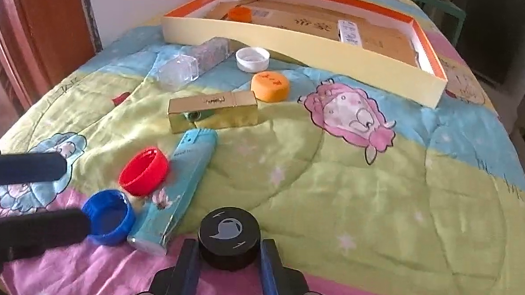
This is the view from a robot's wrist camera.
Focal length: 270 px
1. If a point cloud filter discards everything beyond a cutoff distance, which of the black round lid or the orange cap located at (x=271, y=86) could survive while the other is cut?
The black round lid
2. To focus on the orange cap located at (x=271, y=86) instead of the black round lid, should a photographer set the lens farther or nearer?
Farther
